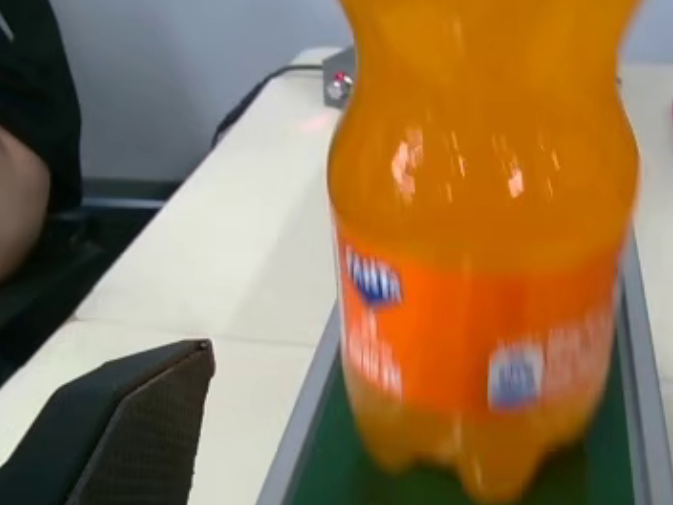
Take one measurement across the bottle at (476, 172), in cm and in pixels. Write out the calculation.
Physical size: about 6.5 cm
Edges: (327, 172), (637, 172)
Size in the image = 637 - 327 = 310 px
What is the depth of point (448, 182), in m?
0.14
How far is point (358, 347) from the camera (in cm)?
17.5
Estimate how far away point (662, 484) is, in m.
0.18
